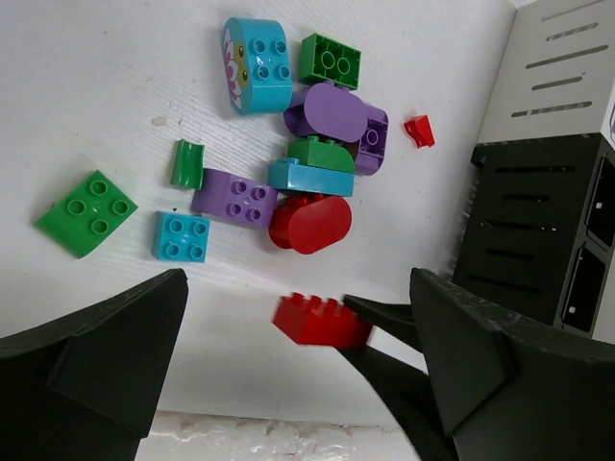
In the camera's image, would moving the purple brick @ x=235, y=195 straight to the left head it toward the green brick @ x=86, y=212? Yes
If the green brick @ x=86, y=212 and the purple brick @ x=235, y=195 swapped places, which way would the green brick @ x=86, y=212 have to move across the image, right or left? Right
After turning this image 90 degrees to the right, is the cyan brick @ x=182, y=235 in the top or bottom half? Top
